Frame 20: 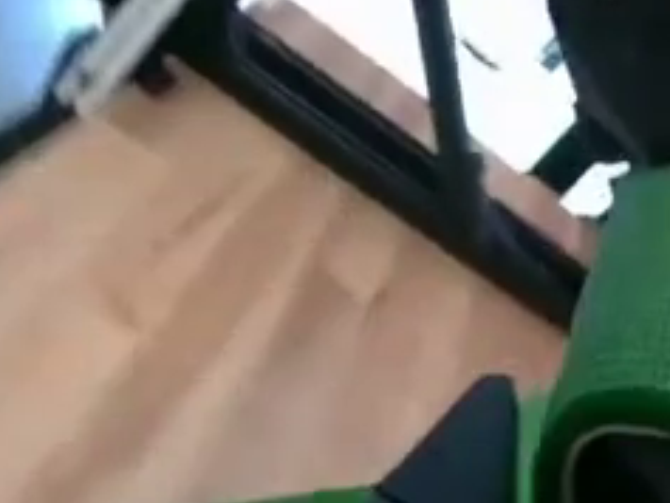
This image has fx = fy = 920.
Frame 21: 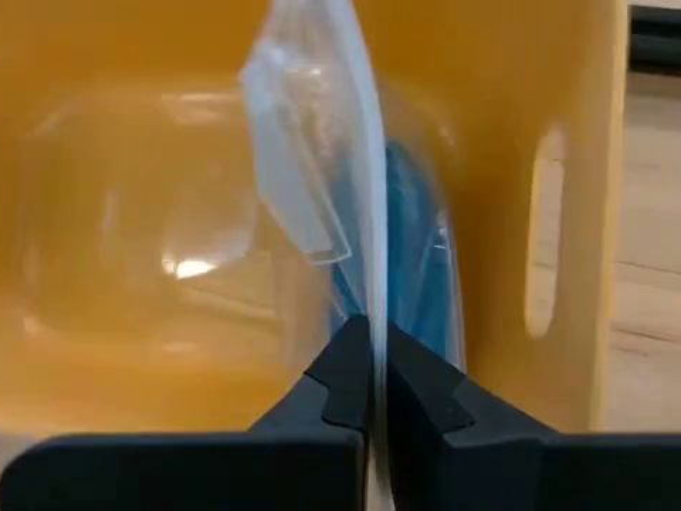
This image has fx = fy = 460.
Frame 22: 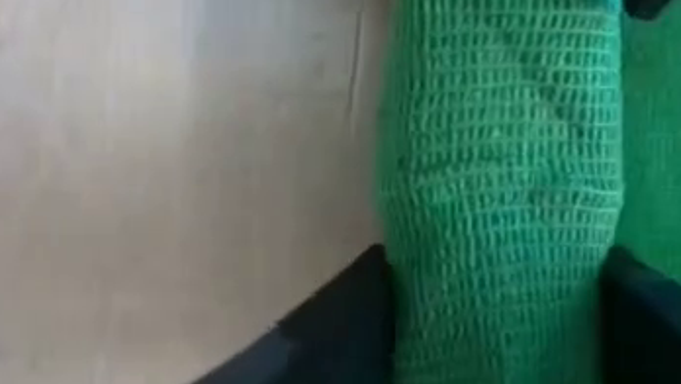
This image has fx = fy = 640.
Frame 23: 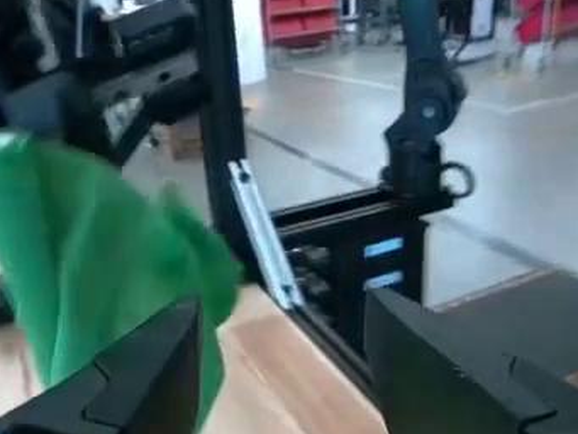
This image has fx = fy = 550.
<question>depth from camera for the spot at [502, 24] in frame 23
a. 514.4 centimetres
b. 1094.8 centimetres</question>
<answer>a</answer>
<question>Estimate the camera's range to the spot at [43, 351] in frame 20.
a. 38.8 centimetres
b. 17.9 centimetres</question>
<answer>a</answer>
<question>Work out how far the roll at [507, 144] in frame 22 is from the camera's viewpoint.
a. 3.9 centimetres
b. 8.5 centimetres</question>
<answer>b</answer>
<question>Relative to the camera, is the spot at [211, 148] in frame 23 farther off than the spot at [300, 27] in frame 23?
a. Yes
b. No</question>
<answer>b</answer>
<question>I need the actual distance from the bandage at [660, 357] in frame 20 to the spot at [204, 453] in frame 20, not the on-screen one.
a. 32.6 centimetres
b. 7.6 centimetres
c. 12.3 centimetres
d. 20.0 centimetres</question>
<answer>a</answer>
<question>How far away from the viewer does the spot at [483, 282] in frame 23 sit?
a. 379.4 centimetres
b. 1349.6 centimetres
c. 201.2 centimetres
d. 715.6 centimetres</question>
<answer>c</answer>
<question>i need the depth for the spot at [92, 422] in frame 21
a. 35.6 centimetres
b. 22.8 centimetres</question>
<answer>b</answer>
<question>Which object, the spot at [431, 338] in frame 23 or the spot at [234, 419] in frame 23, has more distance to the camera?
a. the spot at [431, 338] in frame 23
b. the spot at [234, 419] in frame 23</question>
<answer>b</answer>
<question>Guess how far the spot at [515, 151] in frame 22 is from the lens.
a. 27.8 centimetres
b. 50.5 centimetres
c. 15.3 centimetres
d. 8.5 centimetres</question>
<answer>d</answer>
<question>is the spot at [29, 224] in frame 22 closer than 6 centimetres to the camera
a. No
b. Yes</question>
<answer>a</answer>
